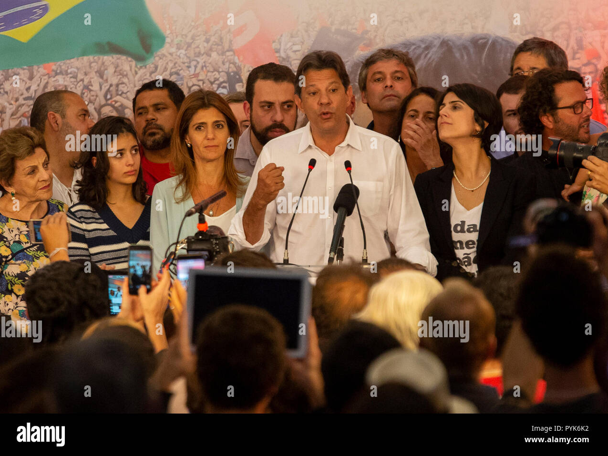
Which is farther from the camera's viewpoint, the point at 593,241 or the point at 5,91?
the point at 5,91

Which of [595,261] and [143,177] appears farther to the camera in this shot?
[143,177]

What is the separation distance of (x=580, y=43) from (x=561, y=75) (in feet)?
5.97

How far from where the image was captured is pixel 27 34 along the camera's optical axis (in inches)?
411

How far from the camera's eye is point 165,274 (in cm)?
576

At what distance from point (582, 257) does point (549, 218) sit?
79 centimetres

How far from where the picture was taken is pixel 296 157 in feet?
26.5

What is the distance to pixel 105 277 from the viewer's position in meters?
5.94

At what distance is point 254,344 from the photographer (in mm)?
3703

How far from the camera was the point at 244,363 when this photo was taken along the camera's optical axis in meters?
3.67

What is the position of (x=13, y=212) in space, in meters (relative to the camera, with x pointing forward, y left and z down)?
(7.94, 1.54, -0.08)

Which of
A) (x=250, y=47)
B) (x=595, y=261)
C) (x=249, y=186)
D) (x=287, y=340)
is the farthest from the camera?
(x=250, y=47)

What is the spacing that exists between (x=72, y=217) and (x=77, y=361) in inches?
180

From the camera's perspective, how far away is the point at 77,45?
10444 millimetres

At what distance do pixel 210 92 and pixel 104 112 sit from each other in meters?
2.15

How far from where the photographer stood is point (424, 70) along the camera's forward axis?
1007 cm

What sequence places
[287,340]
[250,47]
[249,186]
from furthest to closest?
[250,47] → [249,186] → [287,340]

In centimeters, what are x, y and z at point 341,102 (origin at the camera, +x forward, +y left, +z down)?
(802, -20, -67)

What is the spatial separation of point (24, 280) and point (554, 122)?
299 centimetres

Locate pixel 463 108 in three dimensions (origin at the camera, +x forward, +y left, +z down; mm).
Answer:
(7856, -837, -627)

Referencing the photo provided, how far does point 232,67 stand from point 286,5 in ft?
1.83

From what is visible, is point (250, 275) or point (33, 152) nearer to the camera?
point (250, 275)

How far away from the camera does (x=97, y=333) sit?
4.12 metres
